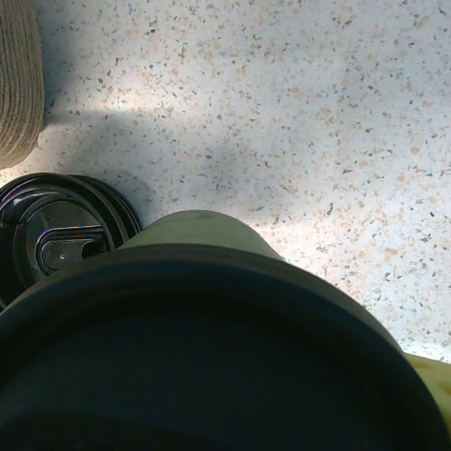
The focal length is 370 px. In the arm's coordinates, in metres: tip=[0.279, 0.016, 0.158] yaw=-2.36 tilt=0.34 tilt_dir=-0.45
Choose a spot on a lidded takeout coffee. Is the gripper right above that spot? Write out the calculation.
Lidded takeout coffee: at (196, 375)
Where the gripper would land: (205, 247)
Offset right in the image ≈ 0.007 m, ignoring height (the point only appears left of the landing spot because of the viewpoint)
Offset up in the image ≈ 0.018 m, ignoring height (the point only appears below the landing spot because of the viewpoint)
Image right, in the arm's axes = (cos(yaw), sin(yaw)) = (cos(-2.36), sin(-2.36)) = (-0.710, -0.704)
Image up, in the arm's axes = (-sin(yaw), cos(yaw)) = (0.704, -0.710)
Move = offset right × image right + offset up × image up = 0.007 × (-0.710, -0.704) + 0.018 × (0.704, -0.710) = (0.008, -0.018) m
Goal = tip + move = (0.279, 0.016) + (0.008, -0.018) = (0.287, -0.002) m
Distance to move = √(0.008² + (-0.018)²) = 0.01970 m
Lined up (within 0.02 m)? 0.01970 < 0.02, so yes
